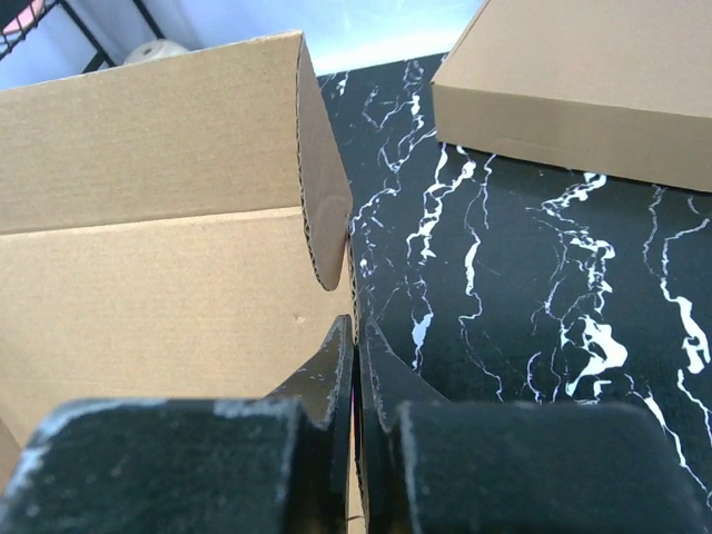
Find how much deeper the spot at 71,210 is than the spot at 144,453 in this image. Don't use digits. One hundred forty-eight millimetres.
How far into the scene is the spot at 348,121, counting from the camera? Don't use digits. Four hundred ninety millimetres.
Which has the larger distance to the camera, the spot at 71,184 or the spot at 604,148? The spot at 604,148.
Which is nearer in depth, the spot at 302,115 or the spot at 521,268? The spot at 302,115.
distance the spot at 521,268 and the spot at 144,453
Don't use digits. Three hundred thirty-six millimetres.
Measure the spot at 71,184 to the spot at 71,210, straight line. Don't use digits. Sixteen millimetres.
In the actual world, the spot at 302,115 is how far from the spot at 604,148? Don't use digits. Two hundred ninety-five millimetres.
